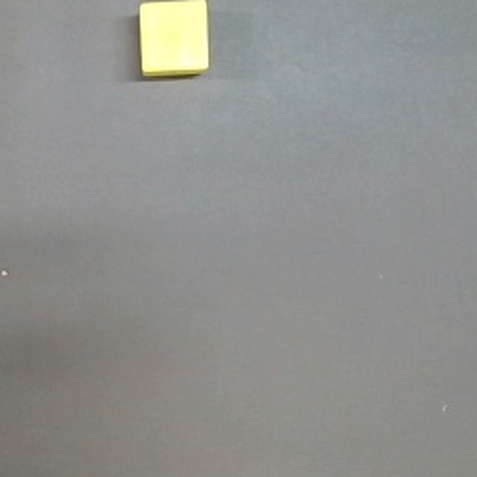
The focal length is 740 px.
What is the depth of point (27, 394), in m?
0.634
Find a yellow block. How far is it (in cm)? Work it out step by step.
Pixel: (175, 48)
Edges: (174, 0), (174, 74)
Size in the image = 74 - 0 = 74 px
Actual size ≈ 5.3 cm
Depth = focal length · actual size / size in the image = 740 · 5.3 / 74 = 53.0 cm
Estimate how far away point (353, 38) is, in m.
0.584
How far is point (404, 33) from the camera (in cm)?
58.2
